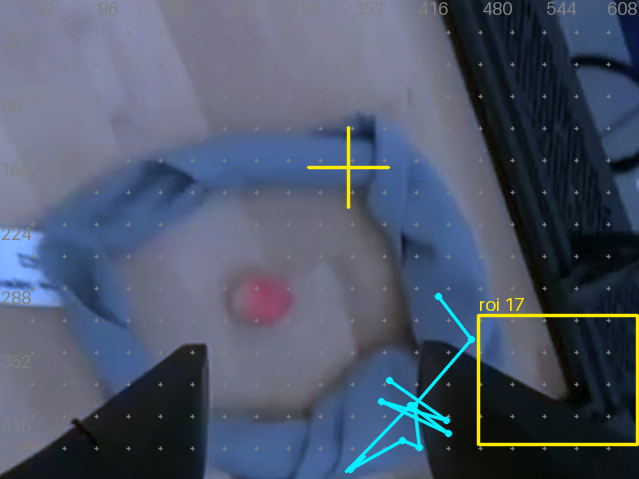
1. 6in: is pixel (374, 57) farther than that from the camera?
Yes
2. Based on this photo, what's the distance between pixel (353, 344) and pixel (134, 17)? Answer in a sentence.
My estimate is 8.4in.
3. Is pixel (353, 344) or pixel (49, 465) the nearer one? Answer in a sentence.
Pixel (49, 465) is nearer the lens.
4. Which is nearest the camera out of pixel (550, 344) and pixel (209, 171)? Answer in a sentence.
That's pixel (209, 171).
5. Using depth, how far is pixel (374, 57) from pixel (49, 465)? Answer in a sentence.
It comes to 13.8in.
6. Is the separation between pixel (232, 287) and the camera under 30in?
Yes
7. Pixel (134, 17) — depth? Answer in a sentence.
The depth is 12.8in.
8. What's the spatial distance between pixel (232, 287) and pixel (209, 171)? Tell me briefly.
Roughly 2.7in in a straight line.
